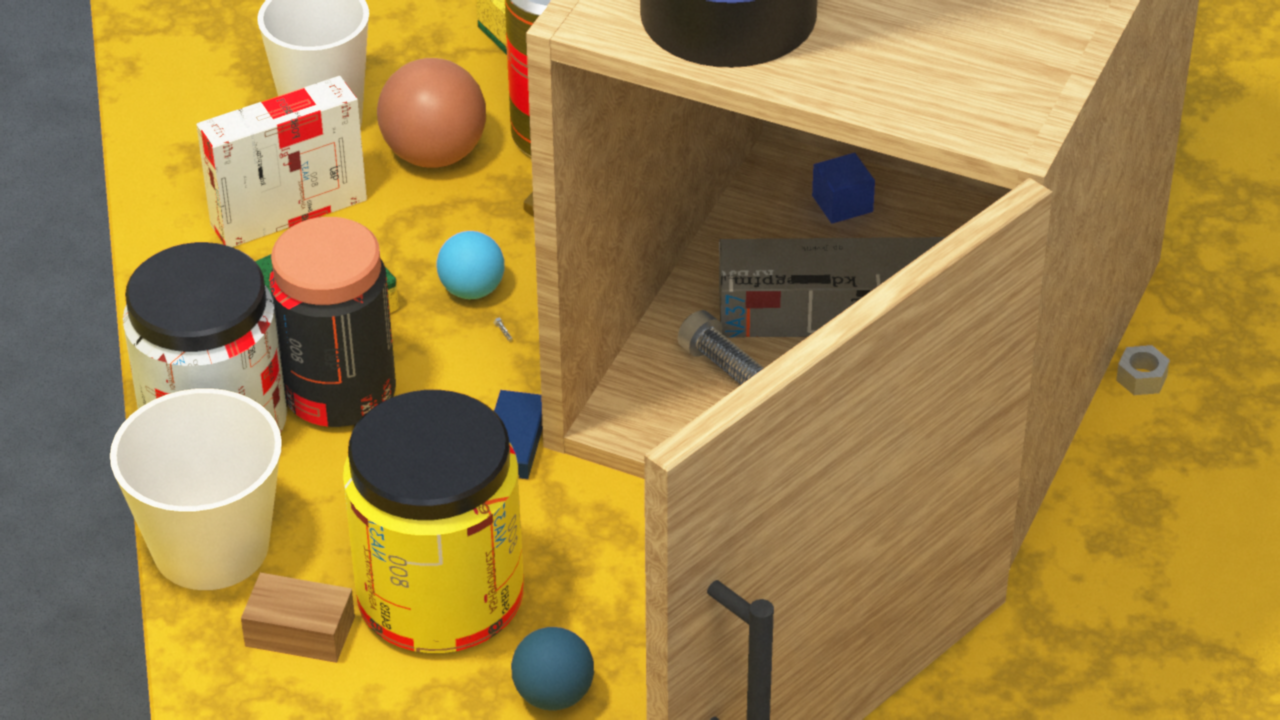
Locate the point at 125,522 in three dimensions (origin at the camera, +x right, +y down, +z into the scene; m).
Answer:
(-0.491, 0.155, 2.938)

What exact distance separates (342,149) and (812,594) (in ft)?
1.68

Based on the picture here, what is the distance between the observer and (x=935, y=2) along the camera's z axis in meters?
1.53

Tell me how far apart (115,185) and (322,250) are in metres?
0.26

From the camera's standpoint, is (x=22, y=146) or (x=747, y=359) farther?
(x=22, y=146)

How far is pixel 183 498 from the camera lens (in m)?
1.68

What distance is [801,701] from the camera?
151.5 cm

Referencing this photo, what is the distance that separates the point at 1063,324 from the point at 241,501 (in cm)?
43.5

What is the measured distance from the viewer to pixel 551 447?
5.643ft

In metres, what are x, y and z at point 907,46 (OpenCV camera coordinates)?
(0.131, -0.154, 1.509)

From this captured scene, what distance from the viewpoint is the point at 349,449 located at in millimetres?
1561

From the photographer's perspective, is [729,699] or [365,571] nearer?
[729,699]

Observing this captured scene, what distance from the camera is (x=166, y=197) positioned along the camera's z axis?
1877mm

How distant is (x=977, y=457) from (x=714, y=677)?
18.6cm

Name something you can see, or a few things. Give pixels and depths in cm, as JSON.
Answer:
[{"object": "ball", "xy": [552, 668], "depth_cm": 155.9}]

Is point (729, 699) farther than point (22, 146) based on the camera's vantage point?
No

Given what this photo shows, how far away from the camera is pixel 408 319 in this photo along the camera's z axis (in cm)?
179.8

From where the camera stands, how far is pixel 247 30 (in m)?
1.99
